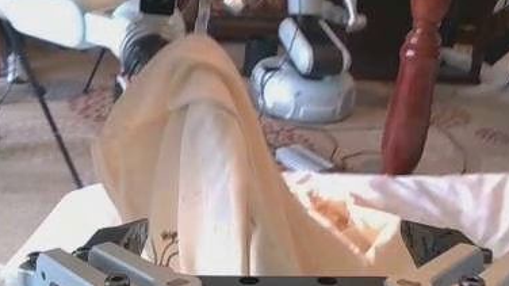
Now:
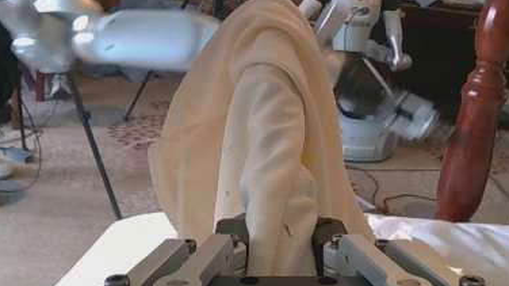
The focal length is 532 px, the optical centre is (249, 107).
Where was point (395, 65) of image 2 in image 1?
[351, 26]
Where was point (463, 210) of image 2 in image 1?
[404, 164]
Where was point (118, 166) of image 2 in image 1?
[79, 138]
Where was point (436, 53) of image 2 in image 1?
[391, 12]
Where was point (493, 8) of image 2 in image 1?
out of view
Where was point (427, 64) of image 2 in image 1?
[382, 24]
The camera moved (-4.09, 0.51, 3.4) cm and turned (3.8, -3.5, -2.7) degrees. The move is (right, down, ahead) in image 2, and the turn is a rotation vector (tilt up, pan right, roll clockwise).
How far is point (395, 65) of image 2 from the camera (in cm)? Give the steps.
In image 1: (351, 26)
Lens distortion: small
With the camera's turn undone = (351, 26) rotated by (-3.8, 3.5, 2.7) degrees = (387, 67)
Parallax in x = 387 − 395 = -8 px, too small to triangulate
Depth ≈ 303.8 cm
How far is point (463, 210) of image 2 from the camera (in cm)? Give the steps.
In image 1: (404, 164)
Lens distortion: small
With the camera's turn undone = (404, 164) rotated by (-3.8, 3.5, 2.7) degrees = (438, 210)
Parallax in x = 438 − 463 = -25 px
Pixels from centre = 438 − 249 = 189 px
Depth = (focal length × move right − pixels from centre × move ahead) / parallax = (532 × (-4.09) − 189 × 3.4) / (-25) = (-2175.88 − 642.6) / (-25) = -2818.48 / (-25) = 112.7 cm
